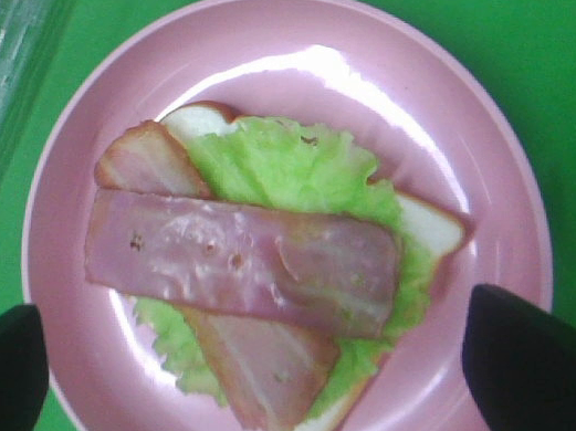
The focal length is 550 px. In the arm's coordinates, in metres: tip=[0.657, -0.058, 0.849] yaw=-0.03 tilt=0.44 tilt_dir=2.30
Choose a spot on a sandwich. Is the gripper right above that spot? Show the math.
Sandwich: pixel (255, 279)
Spot straight below the gripper: (310, 268)
Error right in the image: about -0.020 m
Error up in the image: about -0.005 m
Image right, in the arm's axes = (cos(yaw), sin(yaw)) = (cos(-0.03), sin(-0.03)) = (1.000, -0.030)
Image up, in the arm's axes = (-sin(yaw), cos(yaw)) = (0.030, 1.000)
Move = error right * image right + error up * image up = -0.020 * (1.000, -0.030) + (-0.005) * (0.030, 1.000) = (-0.020, -0.004) m
Target = tip + move = (0.657, -0.058) + (-0.020, -0.004) = (0.637, -0.062) m
Length of the move = sqrt((-0.020)^2 + (-0.004)^2) = 0.02040 m
Lined up (within 0.02 m)? 0.02040 >= 0.02, so no
